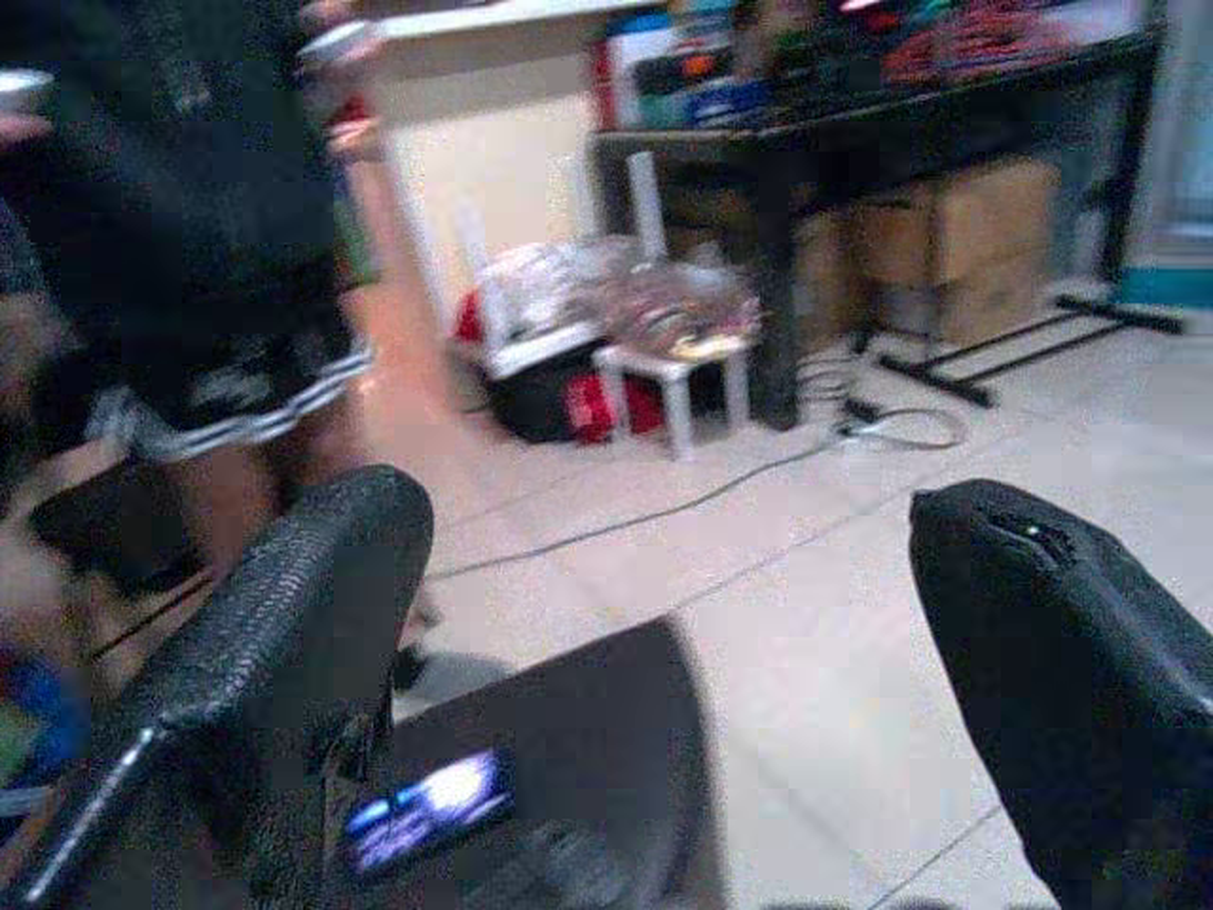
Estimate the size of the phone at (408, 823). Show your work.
Real span ~ 14.3 cm
Edges: (345, 852), (512, 776)
Apparent span = sqrt((512 - 345)**2 + (852 - 776)**2) = 183 px
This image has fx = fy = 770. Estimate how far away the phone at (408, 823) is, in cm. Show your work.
Distance from the camera = focal length * real span / apparent span = 770 * 14.3 / 183 = 60.2 cm
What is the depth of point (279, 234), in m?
0.877
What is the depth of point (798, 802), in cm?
95.9
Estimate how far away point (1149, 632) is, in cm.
6.5
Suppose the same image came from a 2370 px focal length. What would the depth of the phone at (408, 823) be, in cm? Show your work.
Distance from the camera = focal length * real span / apparent span = 2370 * 14.3 / 183 = 185.2 cm
